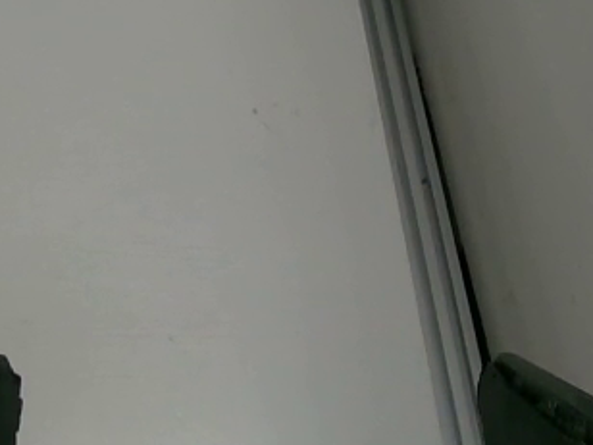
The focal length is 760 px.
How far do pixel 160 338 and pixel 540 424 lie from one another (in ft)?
1.20

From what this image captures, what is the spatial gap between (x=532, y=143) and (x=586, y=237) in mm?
88

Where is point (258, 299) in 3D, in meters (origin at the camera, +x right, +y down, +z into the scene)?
(-0.026, 0.051, 0.498)

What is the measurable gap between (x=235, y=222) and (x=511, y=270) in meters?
0.20

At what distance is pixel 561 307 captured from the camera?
494 millimetres

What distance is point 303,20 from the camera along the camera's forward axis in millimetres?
654

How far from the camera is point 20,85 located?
51.7cm

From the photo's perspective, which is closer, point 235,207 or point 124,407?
point 124,407

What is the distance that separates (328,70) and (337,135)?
67 mm

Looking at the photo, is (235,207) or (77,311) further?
(235,207)

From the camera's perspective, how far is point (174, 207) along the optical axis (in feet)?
1.68

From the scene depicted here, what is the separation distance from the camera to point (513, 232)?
55.0cm

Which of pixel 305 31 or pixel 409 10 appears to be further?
pixel 409 10

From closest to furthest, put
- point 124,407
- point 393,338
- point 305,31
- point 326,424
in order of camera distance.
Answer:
1. point 124,407
2. point 326,424
3. point 393,338
4. point 305,31

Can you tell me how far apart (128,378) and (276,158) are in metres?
0.20

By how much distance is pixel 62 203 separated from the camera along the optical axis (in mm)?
481

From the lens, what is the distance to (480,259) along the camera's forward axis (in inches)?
23.16

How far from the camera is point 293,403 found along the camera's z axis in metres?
0.47

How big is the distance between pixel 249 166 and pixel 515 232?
19.4cm

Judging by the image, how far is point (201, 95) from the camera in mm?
570

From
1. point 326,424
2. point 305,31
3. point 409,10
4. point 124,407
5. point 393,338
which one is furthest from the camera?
point 409,10

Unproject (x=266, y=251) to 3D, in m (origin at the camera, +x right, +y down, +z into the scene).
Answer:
(-0.022, 0.020, 0.519)

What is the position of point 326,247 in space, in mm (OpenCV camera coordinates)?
(19, 18, 539)
